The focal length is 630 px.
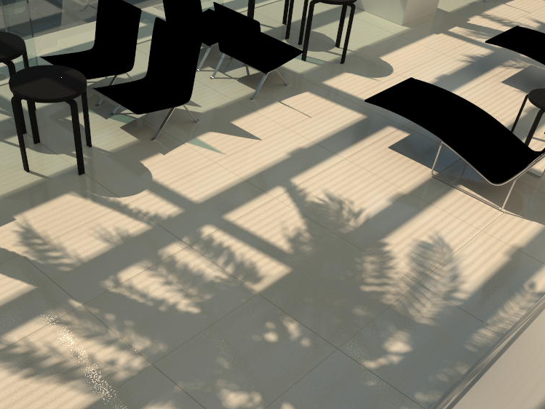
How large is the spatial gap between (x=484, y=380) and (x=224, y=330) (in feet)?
11.4

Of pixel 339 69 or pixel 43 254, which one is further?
pixel 339 69

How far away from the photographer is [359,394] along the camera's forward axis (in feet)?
14.3

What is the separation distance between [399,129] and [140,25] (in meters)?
3.61

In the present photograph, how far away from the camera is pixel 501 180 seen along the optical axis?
6500 mm

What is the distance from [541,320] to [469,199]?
5.33m

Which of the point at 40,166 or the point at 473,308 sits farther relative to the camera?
the point at 40,166

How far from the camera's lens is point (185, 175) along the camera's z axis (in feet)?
21.1

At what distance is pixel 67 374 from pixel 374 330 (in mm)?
2349

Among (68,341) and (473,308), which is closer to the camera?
(68,341)

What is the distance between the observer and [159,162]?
6581mm

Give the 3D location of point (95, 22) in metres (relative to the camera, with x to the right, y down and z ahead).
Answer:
(-2.14, -2.14, 8.22)

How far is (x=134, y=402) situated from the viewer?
4.08 m

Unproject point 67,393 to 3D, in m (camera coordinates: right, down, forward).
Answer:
(-1.39, 1.25, 4.08)

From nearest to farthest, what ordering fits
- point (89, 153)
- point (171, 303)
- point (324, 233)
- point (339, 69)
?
1. point (171, 303)
2. point (324, 233)
3. point (89, 153)
4. point (339, 69)

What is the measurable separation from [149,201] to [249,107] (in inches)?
87.9

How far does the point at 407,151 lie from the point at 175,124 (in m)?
2.55

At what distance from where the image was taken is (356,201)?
639 centimetres

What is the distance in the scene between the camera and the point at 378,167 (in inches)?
275

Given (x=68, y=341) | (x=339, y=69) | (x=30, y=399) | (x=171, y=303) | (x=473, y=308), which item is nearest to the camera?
(x=30, y=399)

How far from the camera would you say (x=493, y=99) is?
866 centimetres

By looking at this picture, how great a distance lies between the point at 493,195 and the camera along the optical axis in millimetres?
6775

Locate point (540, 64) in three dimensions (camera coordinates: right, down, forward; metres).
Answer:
(3.76, -1.90, 9.77)
